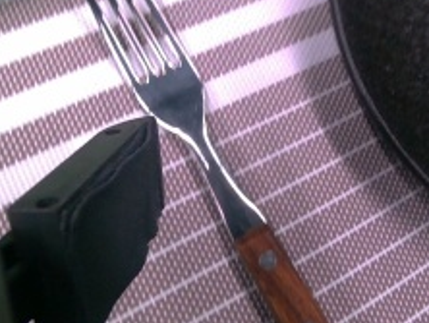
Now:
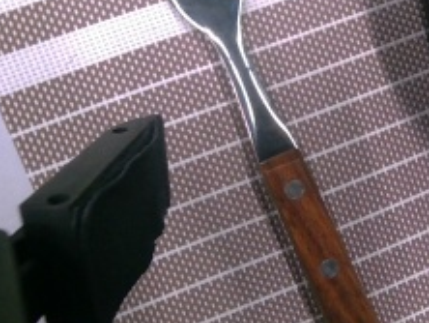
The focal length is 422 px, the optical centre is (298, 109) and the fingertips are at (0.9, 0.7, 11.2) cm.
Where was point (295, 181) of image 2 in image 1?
[268, 252]
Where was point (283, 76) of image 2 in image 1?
[246, 162]
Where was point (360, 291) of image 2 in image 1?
out of view
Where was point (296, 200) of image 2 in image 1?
[271, 270]
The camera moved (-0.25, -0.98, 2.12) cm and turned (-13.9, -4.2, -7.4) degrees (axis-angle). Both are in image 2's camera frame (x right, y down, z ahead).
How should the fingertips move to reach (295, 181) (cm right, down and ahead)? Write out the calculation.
In image 1: (268, 252)
Lens distortion: small
With the camera's turn undone = (268, 252) rotated by (13.9, 4.2, 7.4) degrees = (289, 142)
Parallax in y = 142 - 181 = -39 px
Pixels from centre = 142 - 109 = 33 px
Depth = (focal length · move down - pixels from centre · move ahead) / parallax = (422 · (-0.98) - 33 · 2.12) / (-39) = (-413.56 - 69.96) / (-39) = -483.52 / (-39) = 12.4 cm
Right of the camera = (x - centre x) · depth / focal length = (295 - 298) · 12.4 / 422 = -0.1 cm
Down from the camera = (y - centre y) · depth / focal length = (181 - 109) · 12.4 / 422 = 2.1 cm
From the fingertips = (right, down, depth) - fingertips = (-0.1, 2.1, 12.4) - (0.9, 0.7, 11.2) = (-1.0, 1.4, 1.2) cm
Would the fingertips close on that exact spot? maybe
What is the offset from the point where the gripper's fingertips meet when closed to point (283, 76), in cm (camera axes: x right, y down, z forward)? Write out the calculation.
In image 1: (246, 162)
Lens distortion: small
With the camera's turn undone = (246, 162) rotated by (13.9, 4.2, 7.4) degrees = (277, 54)
Parallax in y = 54 - 76 = -22 px
Pixels from centre = 54 - 109 = -55 px
Depth = (focal length · move down - pixels from centre · move ahead) / parallax = (422 · (-0.98) - (-55) · 2.12) / (-22) = (-413.56 - (-116.6)) / (-22) = -296.96 / (-22) = 13.5 cm
Right of the camera = (x - centre x) · depth / focal length = (283 - 298) · 13.5 / 422 = -0.5 cm
Down from the camera = (y - centre y) · depth / focal length = (76 - 109) · 13.5 / 422 = -1.1 cm
From the fingertips = (right, down, depth) - fingertips = (-0.5, -1.1, 13.5) - (0.9, 0.7, 11.2) = (-1.4, -1.8, 2.3) cm
Would the fingertips close on that exact spot? no
